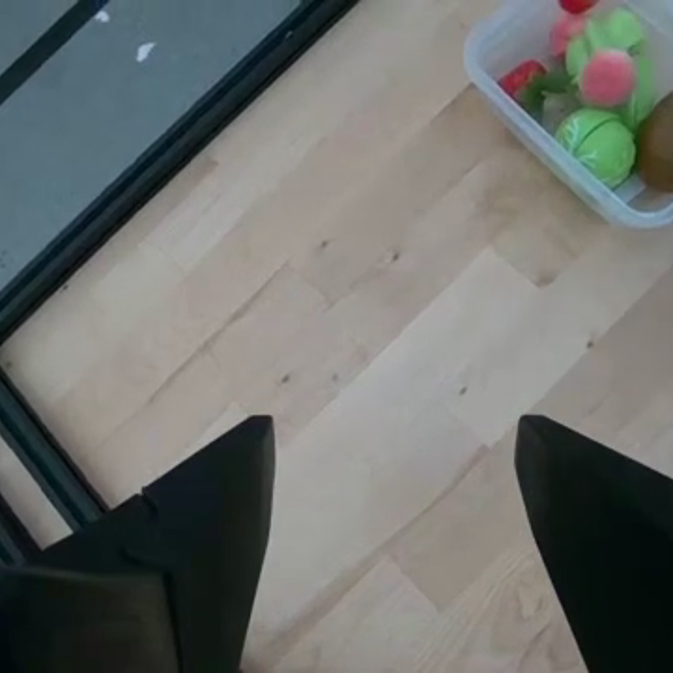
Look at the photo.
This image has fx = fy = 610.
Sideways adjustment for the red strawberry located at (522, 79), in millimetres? Right: 106 millimetres.
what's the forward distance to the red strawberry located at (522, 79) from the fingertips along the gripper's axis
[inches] 13.3 inches.
